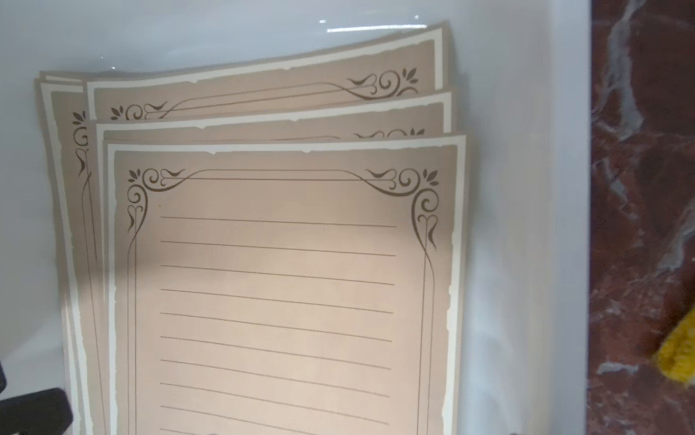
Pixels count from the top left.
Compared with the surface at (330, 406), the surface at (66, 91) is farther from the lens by 4 cm.
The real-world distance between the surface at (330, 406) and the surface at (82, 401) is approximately 15 cm.
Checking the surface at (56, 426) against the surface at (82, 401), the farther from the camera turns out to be the surface at (82, 401).
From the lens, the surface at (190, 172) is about 19 cm away.
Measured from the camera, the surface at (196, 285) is 19 cm away.
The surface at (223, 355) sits 18 cm from the camera.
